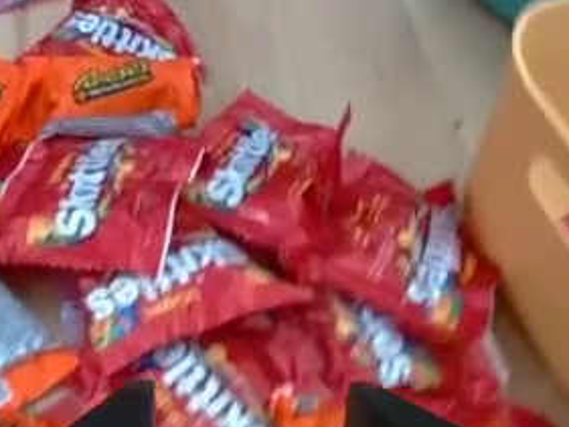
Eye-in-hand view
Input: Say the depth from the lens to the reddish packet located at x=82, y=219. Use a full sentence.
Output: The depth of the reddish packet located at x=82, y=219 is 226 mm.
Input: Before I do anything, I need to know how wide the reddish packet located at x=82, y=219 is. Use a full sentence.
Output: The width of the reddish packet located at x=82, y=219 is 65 mm.
